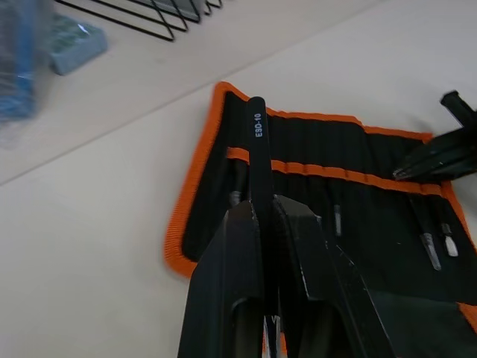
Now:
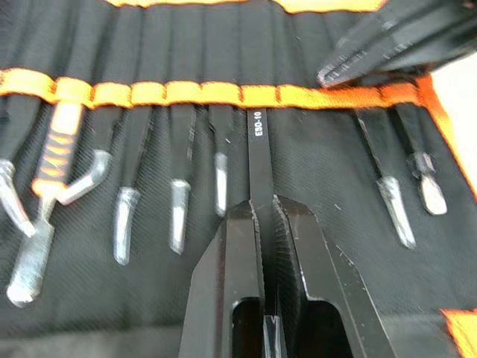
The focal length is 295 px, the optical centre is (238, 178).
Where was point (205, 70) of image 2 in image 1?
[325, 159]
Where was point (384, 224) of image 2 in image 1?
[424, 255]
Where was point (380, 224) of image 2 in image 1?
[422, 255]
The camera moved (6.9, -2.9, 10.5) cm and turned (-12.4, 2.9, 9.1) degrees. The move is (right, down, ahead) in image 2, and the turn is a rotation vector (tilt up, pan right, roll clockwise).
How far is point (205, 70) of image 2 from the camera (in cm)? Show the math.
Match in image 1: (325, 159)
Lens distortion: small
Without the rotation = (325, 159) rotated by (12.4, -2.9, -9.1) degrees = (303, 81)
Disparity in x = 303 - 205 = 98 px
Pixels from centre = 303 - 238 = 65 px
Depth = (focal length · move right - pixels from centre · move ahead) / disparity = (295 · 6.9 - 65 · 10.5) / 98 = (2035.5 - 682.5) / 98 = 1353 / 98 = 13.8 cm
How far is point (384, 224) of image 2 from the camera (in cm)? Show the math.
Match in image 1: (424, 255)
Lens distortion: small
Without the rotation = (424, 255) rotated by (12.4, -2.9, -9.1) degrees = (404, 161)
Disparity in y = 161 - 224 = -63 px
Pixels from centre = 161 - 178 = -17 px
Depth = (focal length · move down - pixels from centre · move ahead) / disparity = (295 · (-2.9) - (-17) · 10.5) / (-63) = (-855.5 - (-178.5)) / (-63) = -677 / (-63) = 10.7 cm
